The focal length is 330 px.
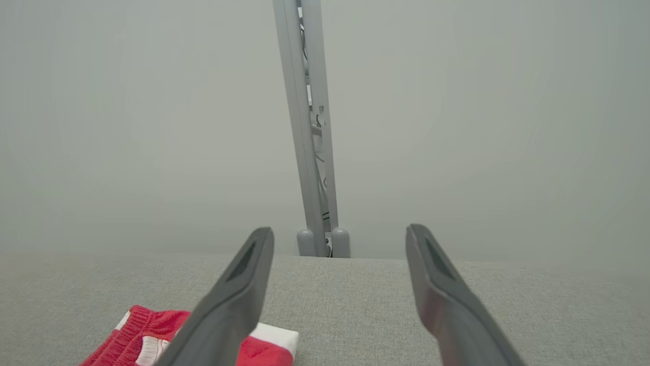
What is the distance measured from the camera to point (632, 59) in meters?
0.45

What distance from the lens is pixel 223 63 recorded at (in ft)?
1.93

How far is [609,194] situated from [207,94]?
2.366 ft

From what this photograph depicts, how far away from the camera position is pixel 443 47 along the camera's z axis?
1.676ft

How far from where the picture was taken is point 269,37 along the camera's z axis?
55.9cm

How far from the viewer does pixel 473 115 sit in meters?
0.54

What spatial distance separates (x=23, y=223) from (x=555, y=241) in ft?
4.02

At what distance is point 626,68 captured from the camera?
458mm

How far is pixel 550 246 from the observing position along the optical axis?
591mm

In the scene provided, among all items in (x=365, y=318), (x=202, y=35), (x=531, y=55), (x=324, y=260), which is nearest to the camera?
(x=365, y=318)

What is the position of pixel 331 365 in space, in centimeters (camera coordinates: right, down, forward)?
(0.6, 15.1, 26.0)

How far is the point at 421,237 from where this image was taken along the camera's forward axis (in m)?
0.10

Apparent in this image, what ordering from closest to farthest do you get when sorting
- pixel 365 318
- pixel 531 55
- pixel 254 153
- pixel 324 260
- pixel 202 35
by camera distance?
pixel 365 318 < pixel 324 260 < pixel 531 55 < pixel 202 35 < pixel 254 153

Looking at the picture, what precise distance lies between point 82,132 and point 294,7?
51.0 centimetres

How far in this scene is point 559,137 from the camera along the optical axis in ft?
1.69

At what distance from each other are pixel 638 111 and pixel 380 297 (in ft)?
1.61

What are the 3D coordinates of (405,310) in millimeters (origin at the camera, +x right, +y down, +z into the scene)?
(79, 126, 313)

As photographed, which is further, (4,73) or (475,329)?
(4,73)

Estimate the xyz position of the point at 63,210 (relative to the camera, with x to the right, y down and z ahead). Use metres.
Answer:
(-0.629, 0.066, 0.793)

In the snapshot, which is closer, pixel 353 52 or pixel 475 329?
pixel 475 329

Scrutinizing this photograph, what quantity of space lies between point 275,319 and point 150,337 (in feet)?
0.36

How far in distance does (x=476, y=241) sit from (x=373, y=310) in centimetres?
39.6

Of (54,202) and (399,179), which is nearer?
(399,179)
